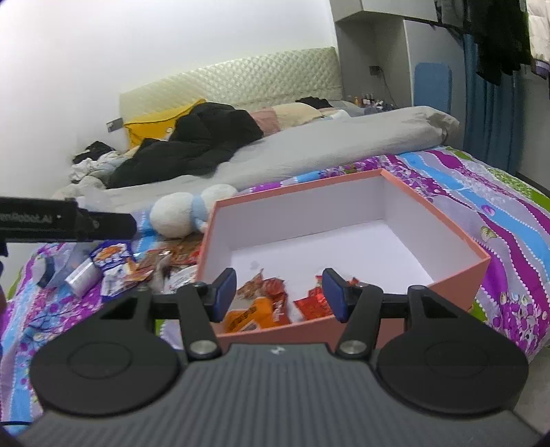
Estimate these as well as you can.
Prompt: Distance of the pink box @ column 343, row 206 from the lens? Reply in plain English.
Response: Approximately 50.1 cm.

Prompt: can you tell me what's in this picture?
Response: a cluttered bedroom seen past dark gripper parts, with an open pinkish box holding a few colorful items on a brightly patterned cover, and a bed with clothes piled on it behind.

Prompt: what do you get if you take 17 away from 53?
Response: 53 minus 17 is 36.

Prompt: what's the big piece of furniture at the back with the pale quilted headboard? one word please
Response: bed

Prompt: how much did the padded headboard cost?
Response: can't tell from the photo

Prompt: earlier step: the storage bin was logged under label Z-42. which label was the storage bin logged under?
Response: label Z-42

